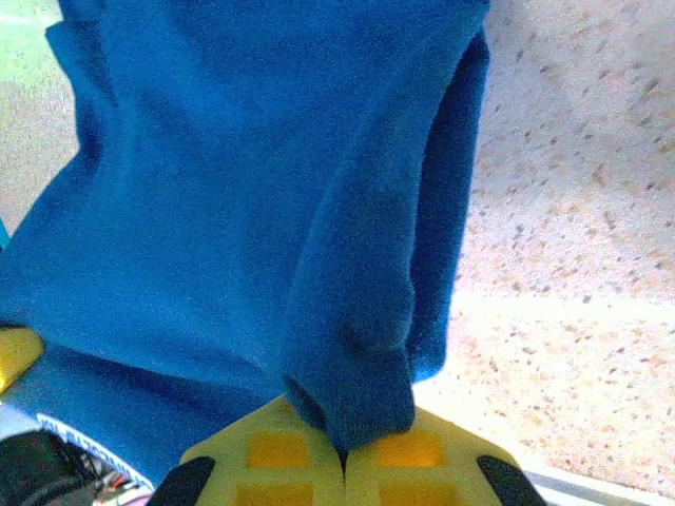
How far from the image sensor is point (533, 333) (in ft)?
0.52

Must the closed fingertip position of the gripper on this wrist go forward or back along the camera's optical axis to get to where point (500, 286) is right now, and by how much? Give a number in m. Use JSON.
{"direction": "forward", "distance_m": 0.068}

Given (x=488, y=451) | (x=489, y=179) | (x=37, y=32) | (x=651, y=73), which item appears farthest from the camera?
(x=37, y=32)

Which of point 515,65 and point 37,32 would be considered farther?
point 37,32

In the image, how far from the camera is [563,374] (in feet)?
0.52

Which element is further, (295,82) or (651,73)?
(295,82)

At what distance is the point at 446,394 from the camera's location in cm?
19.5

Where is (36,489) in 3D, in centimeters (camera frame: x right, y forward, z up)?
(-26.4, 35.7, -20.3)

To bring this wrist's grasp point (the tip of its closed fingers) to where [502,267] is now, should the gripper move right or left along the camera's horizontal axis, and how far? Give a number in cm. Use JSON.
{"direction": "right", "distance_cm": 6.1}

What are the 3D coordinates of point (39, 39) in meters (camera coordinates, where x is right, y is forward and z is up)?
(-0.230, 0.314, 0.167)

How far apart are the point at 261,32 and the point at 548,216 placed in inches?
5.30

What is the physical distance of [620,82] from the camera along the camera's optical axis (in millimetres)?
118

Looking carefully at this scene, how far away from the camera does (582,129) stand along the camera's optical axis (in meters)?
0.13

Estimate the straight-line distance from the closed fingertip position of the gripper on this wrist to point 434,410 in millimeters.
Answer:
127

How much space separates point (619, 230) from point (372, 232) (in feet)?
0.29

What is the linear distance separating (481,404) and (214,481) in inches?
6.12

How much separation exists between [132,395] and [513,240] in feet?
0.58

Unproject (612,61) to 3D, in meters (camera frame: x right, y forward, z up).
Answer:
(0.078, 0.117, 0.056)

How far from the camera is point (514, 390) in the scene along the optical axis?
0.17 m

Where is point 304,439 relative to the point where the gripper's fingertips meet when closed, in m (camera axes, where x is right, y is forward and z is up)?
(-0.007, -0.022, 0.003)

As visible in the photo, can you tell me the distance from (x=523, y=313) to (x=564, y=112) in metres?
0.07

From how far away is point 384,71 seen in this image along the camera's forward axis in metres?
0.14

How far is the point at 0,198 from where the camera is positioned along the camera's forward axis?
0.52 metres

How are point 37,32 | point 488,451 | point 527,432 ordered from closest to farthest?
point 488,451 → point 527,432 → point 37,32

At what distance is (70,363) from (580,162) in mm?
243

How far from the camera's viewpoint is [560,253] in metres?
0.14
